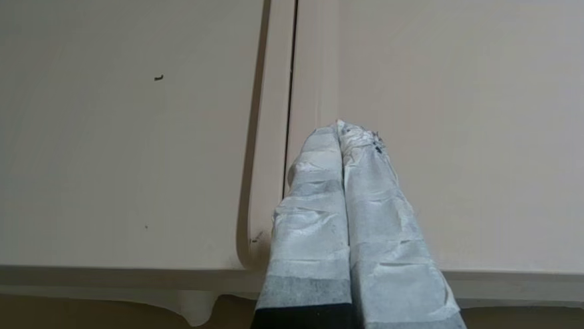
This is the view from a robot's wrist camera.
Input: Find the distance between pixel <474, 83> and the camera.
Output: 0.257m
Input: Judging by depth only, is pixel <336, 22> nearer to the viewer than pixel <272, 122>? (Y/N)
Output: N
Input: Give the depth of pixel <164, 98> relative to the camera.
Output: 0.269m
